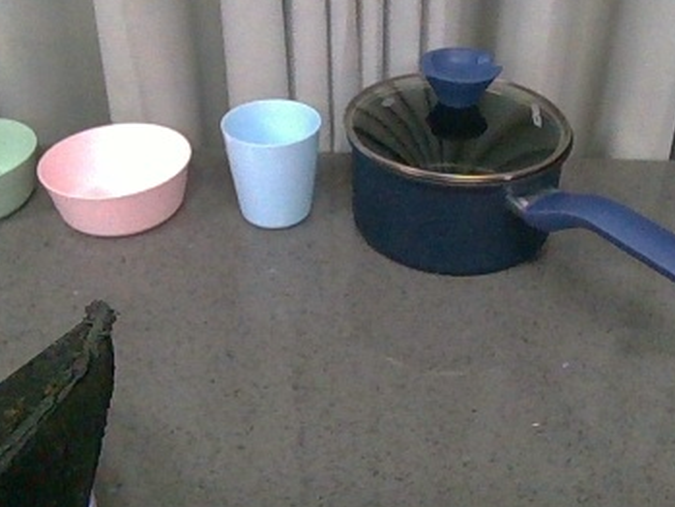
Input: Find: distance between gripper tips and the saucepan. [inches] Answer in a sentence.
Output: Measured at the fingertips, my distance to the saucepan is 16.2 inches.
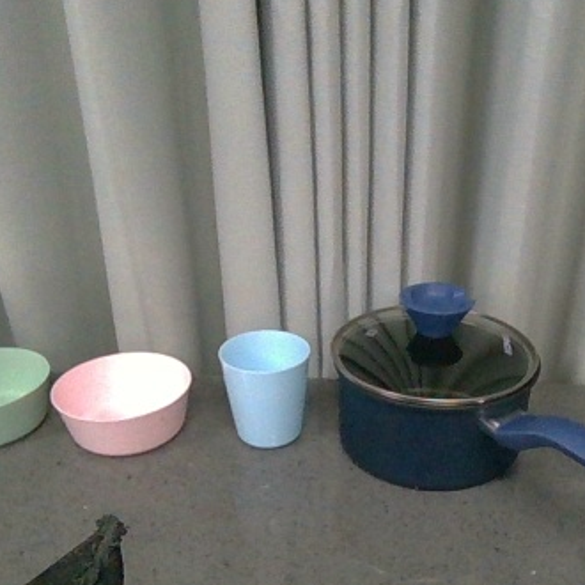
Input: Find: distance between gripper tips and the saucepan seen at <444, 415>. [inches] Answer in a sentence.
Output: Measured at the fingertips, my distance to the saucepan seen at <444, 415> is 16.5 inches.
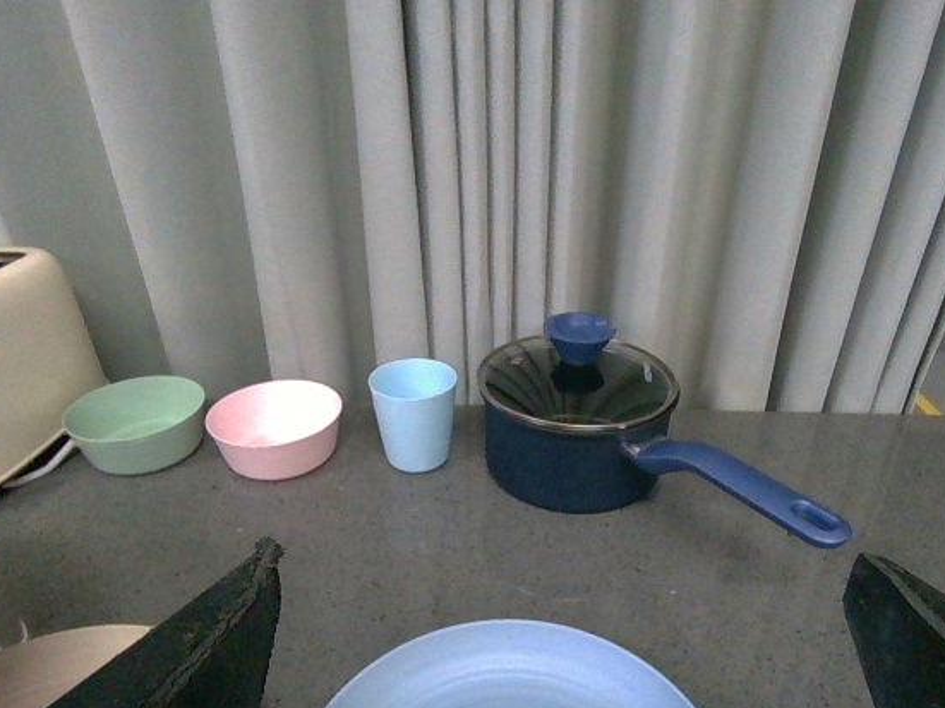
Input: Find: distance between gripper tips and the saucepan seen at <597, 441>. [inches] Answer in a sentence.
Output: Measured at the fingertips, my distance to the saucepan seen at <597, 441> is 16.6 inches.
